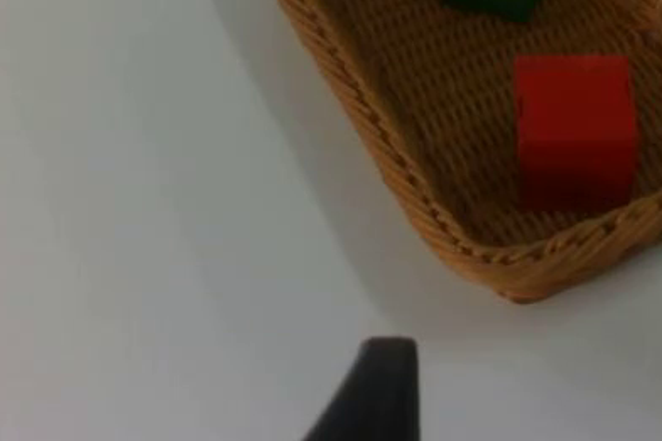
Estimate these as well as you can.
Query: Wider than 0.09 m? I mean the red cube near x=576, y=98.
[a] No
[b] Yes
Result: [a]
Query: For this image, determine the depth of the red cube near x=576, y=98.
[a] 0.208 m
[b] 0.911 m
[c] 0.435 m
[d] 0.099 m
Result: [c]
